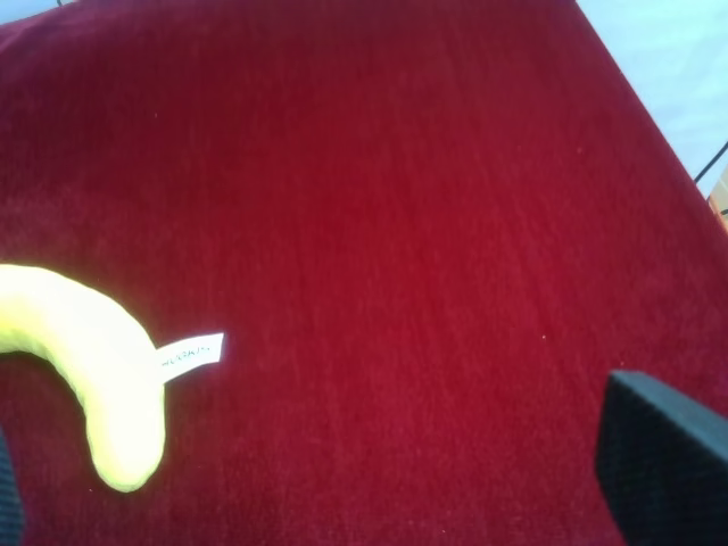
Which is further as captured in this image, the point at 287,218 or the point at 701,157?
the point at 701,157

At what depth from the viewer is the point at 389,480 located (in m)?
0.358

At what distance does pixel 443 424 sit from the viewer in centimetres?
37.5

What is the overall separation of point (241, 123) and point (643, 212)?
0.284 meters

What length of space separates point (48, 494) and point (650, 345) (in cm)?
33.3

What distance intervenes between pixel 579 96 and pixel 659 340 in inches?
8.15

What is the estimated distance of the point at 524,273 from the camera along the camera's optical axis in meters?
0.429

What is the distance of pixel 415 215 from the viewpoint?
0.457 m

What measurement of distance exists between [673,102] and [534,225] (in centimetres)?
37.8

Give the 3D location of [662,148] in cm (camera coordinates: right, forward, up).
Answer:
(20.1, 48.6, 9.6)

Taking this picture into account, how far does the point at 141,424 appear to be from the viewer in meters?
0.345

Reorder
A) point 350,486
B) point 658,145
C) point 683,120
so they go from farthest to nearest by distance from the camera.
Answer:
point 683,120, point 658,145, point 350,486

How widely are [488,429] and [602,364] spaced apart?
0.077 metres

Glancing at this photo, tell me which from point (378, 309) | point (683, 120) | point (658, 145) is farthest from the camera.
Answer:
point (683, 120)

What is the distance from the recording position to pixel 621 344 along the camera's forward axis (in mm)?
400

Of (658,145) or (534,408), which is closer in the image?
(534,408)

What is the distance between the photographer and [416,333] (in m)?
0.407

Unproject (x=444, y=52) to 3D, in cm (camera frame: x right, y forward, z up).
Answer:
(5.7, 54.9, 18.4)

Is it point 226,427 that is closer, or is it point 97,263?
point 226,427

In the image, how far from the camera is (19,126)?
1.675ft

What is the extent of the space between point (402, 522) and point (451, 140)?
269 mm

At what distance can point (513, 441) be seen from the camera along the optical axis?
0.369 metres

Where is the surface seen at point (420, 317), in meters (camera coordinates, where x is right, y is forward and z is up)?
(0.029, 0.413, -0.018)
